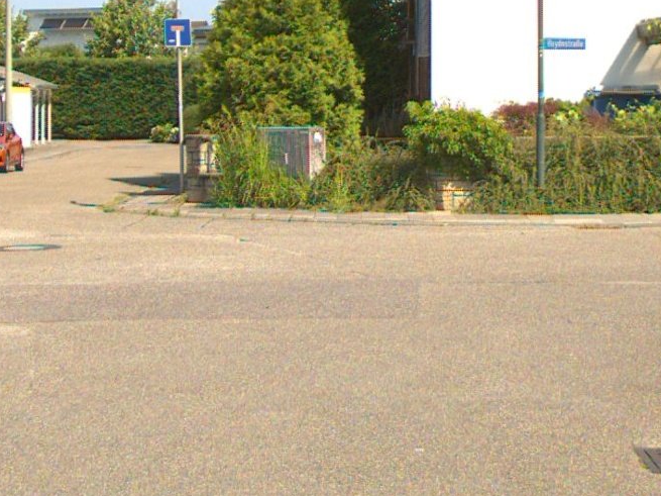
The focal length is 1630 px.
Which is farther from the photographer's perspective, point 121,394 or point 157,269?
point 157,269

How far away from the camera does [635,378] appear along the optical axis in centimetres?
916

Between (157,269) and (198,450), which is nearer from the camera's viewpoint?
(198,450)

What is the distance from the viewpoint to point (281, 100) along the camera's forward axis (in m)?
28.7

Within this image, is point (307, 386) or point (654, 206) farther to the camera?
point (654, 206)

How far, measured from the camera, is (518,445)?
742 cm

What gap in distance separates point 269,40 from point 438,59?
3037 millimetres

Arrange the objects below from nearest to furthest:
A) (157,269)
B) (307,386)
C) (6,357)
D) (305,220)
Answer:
(307,386), (6,357), (157,269), (305,220)

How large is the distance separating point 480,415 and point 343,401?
0.76 metres

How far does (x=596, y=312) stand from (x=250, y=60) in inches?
706

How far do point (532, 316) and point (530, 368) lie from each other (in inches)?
78.7

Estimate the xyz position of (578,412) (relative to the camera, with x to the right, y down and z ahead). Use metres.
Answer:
(1.23, 0.77, 8.15)

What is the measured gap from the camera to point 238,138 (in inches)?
1159

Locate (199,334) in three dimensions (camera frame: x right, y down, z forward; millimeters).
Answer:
(-848, 532, 10668)

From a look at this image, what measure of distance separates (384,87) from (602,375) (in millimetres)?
25081

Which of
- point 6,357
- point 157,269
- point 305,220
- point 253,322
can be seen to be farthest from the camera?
point 305,220

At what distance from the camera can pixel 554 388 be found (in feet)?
28.8

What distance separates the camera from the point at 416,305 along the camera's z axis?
12.0 metres

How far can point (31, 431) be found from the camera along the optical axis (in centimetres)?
768

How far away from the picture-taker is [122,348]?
33.5 ft

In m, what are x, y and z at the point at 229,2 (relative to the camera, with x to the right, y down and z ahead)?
(-1.88, -4.33, 30.00)

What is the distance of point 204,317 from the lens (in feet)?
37.8

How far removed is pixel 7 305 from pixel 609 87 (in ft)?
57.8
